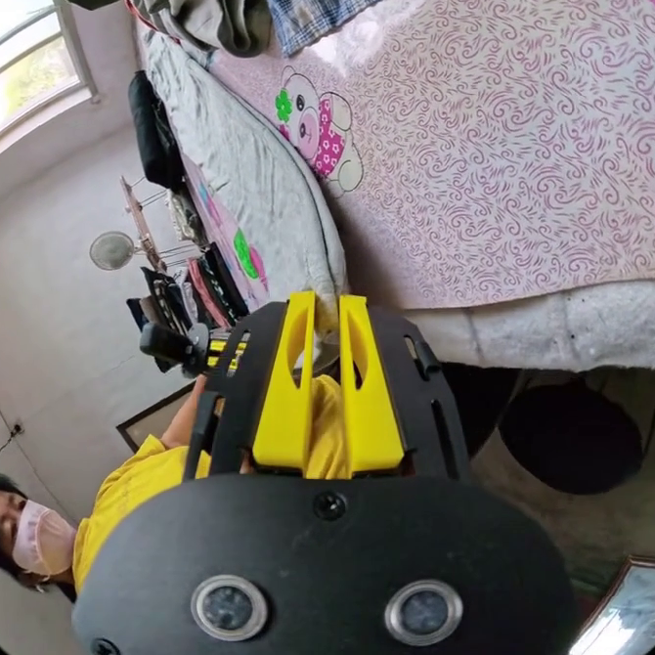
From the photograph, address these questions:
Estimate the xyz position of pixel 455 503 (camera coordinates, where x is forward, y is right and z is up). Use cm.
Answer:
(4.8, 2.6, -3.8)

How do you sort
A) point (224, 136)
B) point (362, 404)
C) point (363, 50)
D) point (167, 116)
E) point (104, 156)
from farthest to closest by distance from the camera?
point (104, 156) > point (167, 116) > point (224, 136) > point (363, 50) > point (362, 404)

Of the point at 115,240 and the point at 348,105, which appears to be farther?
the point at 115,240

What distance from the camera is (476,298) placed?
149 mm

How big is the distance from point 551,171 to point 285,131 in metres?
0.250

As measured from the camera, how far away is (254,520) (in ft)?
0.149

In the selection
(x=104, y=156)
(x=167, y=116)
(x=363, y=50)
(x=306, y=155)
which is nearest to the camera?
(x=363, y=50)

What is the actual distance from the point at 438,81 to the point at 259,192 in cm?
31.0

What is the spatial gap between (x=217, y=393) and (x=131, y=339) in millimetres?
2428

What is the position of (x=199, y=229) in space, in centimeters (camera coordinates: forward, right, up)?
(139.7, -73.3, 54.6)

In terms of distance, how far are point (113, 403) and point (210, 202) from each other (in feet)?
6.722

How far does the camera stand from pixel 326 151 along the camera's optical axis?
20.1 cm

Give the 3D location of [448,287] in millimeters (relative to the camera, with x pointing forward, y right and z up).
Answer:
(166, 78, 24)

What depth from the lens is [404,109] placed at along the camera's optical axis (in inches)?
4.80

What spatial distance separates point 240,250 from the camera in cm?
69.2

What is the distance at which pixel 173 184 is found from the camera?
1.199 m

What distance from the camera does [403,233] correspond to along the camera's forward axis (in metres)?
0.178

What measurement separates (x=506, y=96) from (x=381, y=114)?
0.081 metres

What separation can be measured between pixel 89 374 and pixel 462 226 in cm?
265.1

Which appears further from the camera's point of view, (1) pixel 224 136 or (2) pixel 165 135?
(2) pixel 165 135

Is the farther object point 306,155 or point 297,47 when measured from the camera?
point 306,155

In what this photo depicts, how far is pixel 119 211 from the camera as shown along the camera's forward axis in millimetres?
1827

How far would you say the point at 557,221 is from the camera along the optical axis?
0.091 m
